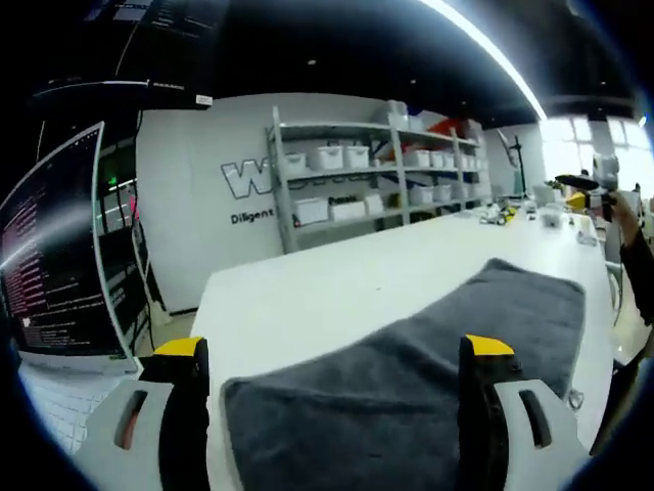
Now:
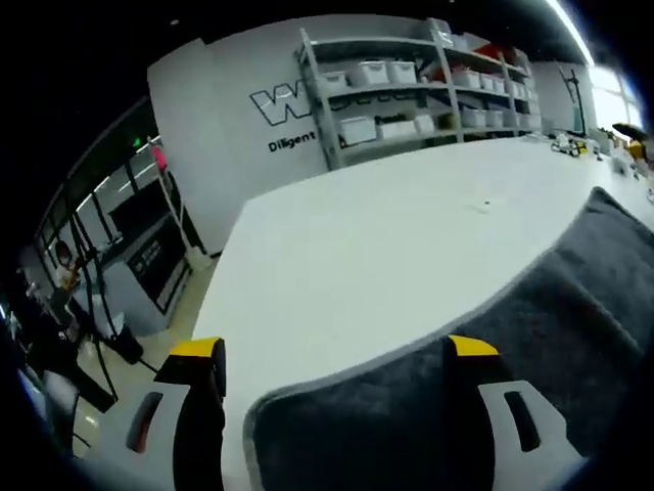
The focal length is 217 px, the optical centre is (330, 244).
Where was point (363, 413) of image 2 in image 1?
[275, 385]
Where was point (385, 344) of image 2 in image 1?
[289, 360]
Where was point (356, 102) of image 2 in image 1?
[312, 183]
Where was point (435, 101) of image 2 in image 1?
[387, 181]
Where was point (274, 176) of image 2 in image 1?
[233, 247]
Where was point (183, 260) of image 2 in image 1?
[144, 312]
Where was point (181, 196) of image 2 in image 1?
[148, 251]
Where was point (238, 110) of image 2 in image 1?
[208, 179]
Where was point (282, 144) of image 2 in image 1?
[243, 218]
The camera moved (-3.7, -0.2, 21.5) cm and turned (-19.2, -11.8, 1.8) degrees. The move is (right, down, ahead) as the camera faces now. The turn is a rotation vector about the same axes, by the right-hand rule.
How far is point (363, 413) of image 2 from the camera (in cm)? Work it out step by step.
Match in image 1: (275, 385)
Lens distortion: too large to triangulate
Depth by eye ≈ 10.9 cm
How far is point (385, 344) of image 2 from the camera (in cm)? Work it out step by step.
Match in image 1: (289, 360)
Lens distortion: too large to triangulate
Depth by eye ≈ 15.6 cm
